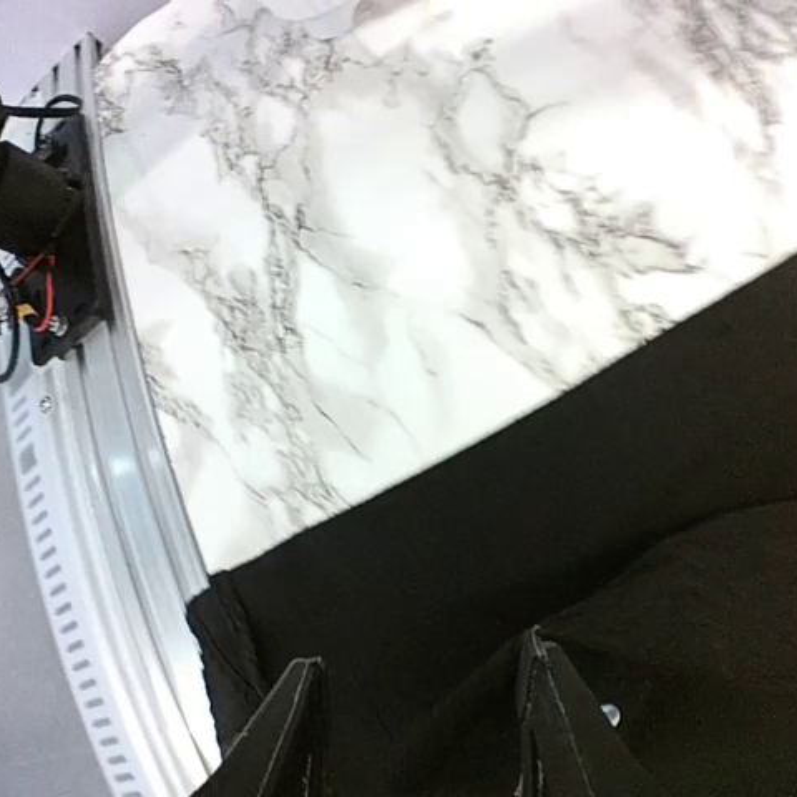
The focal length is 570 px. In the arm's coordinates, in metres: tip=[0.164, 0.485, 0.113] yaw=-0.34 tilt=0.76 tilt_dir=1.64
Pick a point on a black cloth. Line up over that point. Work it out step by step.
Black cloth: at (718, 518)
Where the gripper would land: (505, 610)
Gap right in the picture ≈ 0.070 m
Gap up in the picture ≈ 0.026 m
Picture right, in the arm's axes = (cos(yaw), sin(yaw)) = (cos(-0.34), sin(-0.34)) = (0.943, -0.333)
Picture up, in the arm's axes = (-sin(yaw), cos(yaw)) = (0.333, 0.943)
Move = gap right × picture right + gap up × picture up = 0.070 × (0.943, -0.333) + 0.026 × (0.333, 0.943) = (0.075, 0.001) m
Target = tip + move = (0.164, 0.485) + (0.075, 0.001) = (0.239, 0.486) m
Distance to move = √(0.075² + 0.001²) = 0.075 m
Already lined up (within 0.02 m)? 0.075 ≥ 0.02, so no
